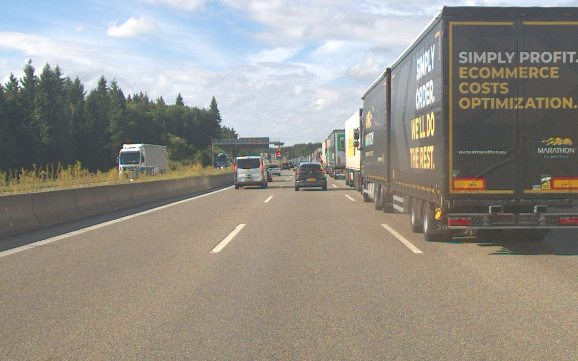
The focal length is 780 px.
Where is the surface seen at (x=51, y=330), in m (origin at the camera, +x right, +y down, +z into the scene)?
(-2.21, 1.33, 7.37)

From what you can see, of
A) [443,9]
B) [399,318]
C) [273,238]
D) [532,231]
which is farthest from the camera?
[273,238]

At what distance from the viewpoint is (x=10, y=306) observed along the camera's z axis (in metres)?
8.59

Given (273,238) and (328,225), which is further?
(328,225)

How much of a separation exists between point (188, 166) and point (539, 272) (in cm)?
4371

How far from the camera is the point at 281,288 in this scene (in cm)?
953

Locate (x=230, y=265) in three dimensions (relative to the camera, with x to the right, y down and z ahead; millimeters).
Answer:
(-895, 1236, 11931)

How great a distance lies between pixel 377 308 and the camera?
27.1 feet

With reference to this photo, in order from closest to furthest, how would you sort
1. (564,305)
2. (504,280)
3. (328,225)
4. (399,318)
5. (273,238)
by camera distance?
(399,318), (564,305), (504,280), (273,238), (328,225)

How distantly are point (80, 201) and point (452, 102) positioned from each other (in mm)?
13495

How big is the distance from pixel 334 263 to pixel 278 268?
110cm

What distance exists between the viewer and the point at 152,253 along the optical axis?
44.1ft

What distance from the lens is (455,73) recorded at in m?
12.9

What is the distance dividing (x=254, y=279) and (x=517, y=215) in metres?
5.26

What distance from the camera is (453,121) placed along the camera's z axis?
12850mm

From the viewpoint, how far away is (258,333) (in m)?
7.10

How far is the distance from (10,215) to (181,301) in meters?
10.0

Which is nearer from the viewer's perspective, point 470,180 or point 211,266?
point 211,266

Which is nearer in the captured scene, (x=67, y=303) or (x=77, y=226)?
(x=67, y=303)

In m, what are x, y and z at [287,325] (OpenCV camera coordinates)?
(-0.01, 1.31, 7.40)

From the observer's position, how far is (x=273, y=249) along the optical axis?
46.0ft

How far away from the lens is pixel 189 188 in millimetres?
43439

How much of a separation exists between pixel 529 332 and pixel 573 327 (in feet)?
1.69
